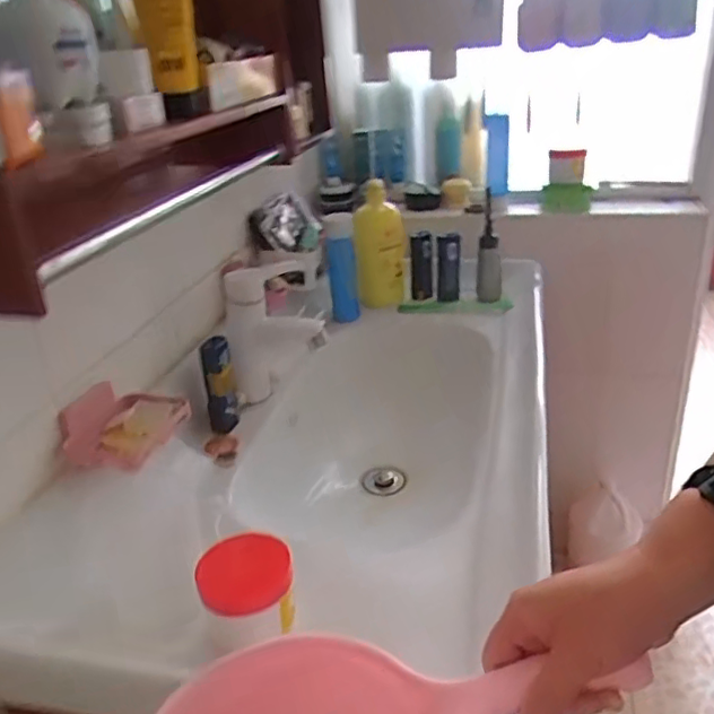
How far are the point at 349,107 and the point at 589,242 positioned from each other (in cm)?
51.7

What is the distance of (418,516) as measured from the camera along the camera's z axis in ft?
3.01

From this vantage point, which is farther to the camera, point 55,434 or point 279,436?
point 279,436

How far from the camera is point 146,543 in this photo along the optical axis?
642 mm

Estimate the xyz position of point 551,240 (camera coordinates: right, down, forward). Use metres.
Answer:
(0.359, -0.215, 1.222)

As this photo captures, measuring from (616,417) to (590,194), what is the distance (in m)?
0.47

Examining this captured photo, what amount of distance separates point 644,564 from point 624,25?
107.0 centimetres

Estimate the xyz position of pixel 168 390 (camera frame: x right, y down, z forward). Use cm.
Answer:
(-23.7, 4.2, 83.5)

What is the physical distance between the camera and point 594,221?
124.6 cm

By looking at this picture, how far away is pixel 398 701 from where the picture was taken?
41.2 centimetres

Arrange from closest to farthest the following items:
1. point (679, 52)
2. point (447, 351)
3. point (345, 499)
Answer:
1. point (345, 499)
2. point (447, 351)
3. point (679, 52)

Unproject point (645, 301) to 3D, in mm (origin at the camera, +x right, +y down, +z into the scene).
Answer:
(582, -113, 1337)

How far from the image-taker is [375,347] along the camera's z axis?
1100 millimetres

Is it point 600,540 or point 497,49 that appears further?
point 600,540

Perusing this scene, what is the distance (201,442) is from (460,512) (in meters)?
0.37

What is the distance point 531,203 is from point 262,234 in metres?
0.52

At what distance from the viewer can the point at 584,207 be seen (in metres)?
1.25

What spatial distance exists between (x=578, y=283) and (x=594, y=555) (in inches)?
23.27

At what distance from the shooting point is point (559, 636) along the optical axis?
37.5 centimetres

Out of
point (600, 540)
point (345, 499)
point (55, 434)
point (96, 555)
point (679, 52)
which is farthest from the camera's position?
point (600, 540)

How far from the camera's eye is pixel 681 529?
384 millimetres

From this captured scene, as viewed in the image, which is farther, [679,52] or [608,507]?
[608,507]

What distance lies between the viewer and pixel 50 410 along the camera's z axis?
0.69 m
